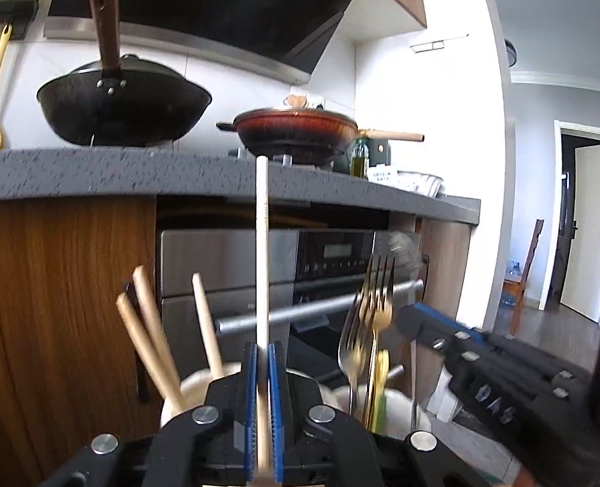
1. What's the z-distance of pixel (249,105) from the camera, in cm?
It's 99.8 cm away.
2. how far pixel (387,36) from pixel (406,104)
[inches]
14.2 in
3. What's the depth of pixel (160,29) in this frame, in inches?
Looks like 27.3 in.
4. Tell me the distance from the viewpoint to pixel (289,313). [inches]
That's 16.3 in.
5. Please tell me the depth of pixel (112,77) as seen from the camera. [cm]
The depth is 37.7 cm.
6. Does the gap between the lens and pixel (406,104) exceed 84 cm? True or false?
true
